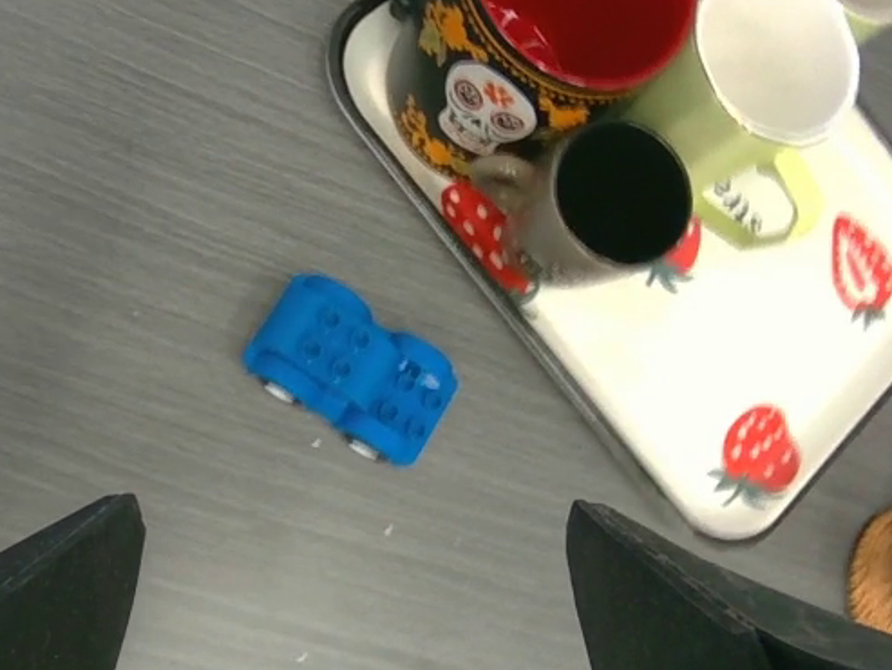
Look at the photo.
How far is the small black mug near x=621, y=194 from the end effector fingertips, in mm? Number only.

272

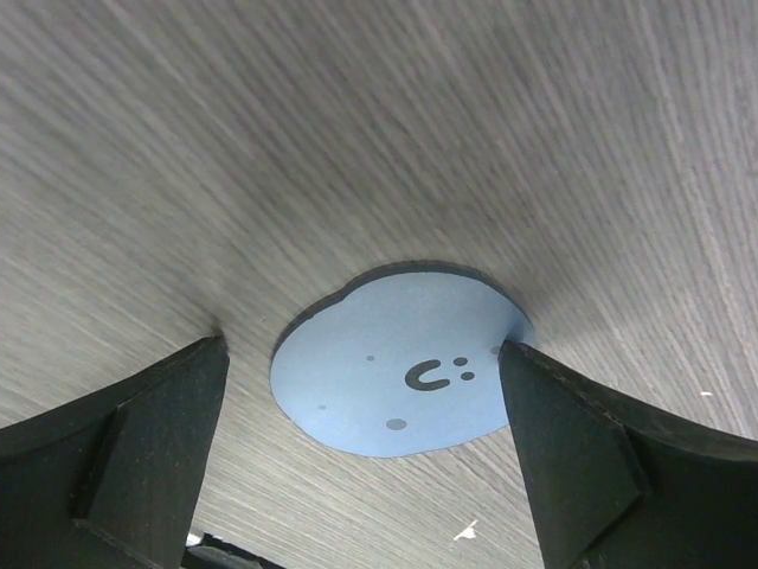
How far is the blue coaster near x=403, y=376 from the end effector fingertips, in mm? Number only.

17

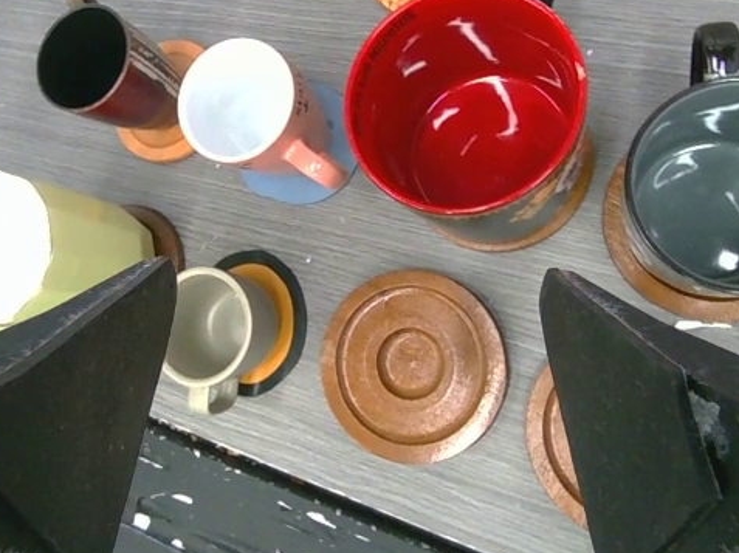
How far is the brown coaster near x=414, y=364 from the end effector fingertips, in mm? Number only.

252

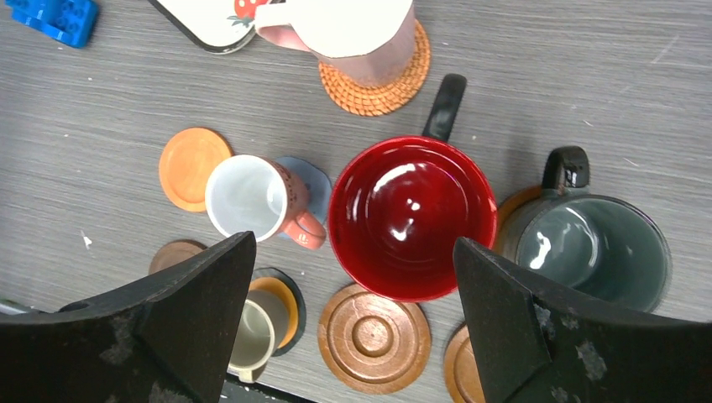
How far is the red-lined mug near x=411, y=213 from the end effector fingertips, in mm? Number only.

180

